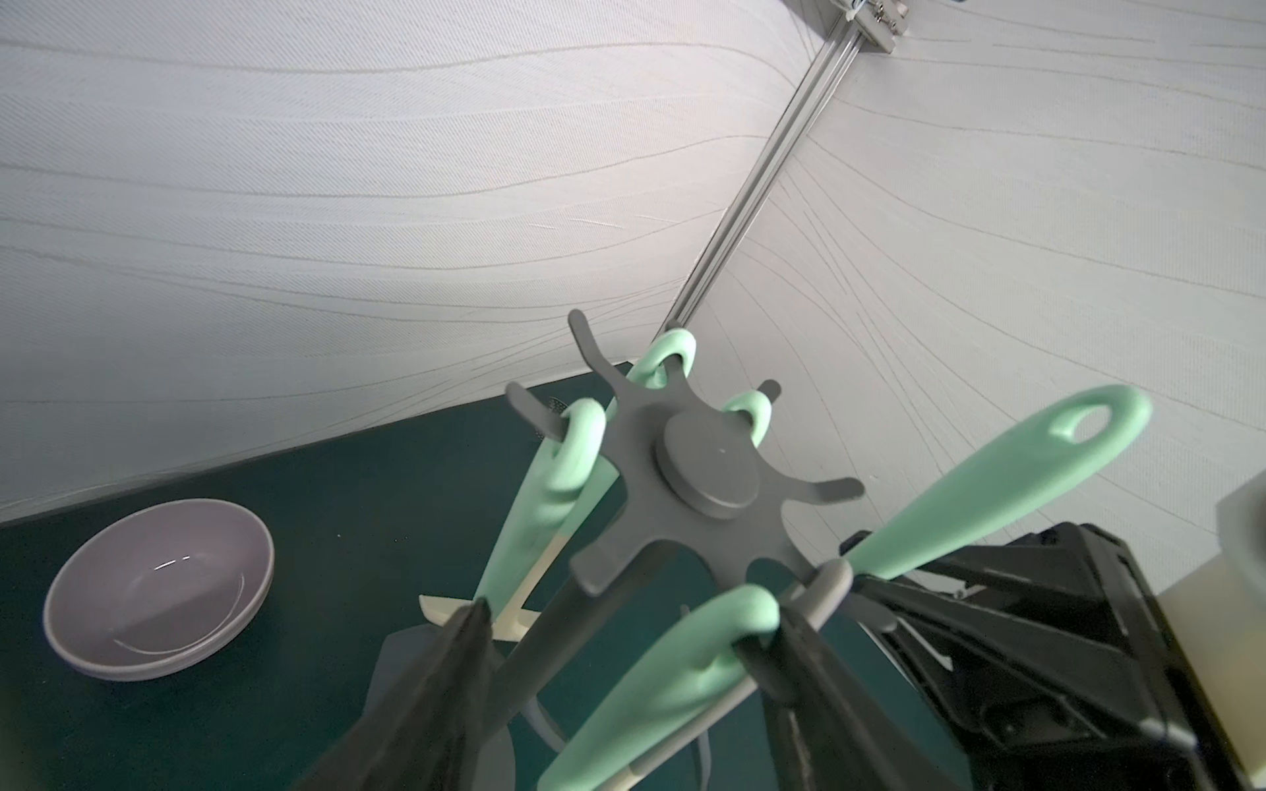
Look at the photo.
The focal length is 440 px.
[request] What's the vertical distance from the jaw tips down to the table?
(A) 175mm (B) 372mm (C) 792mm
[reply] (B)
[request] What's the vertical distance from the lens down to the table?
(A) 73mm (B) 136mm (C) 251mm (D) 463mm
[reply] (D)
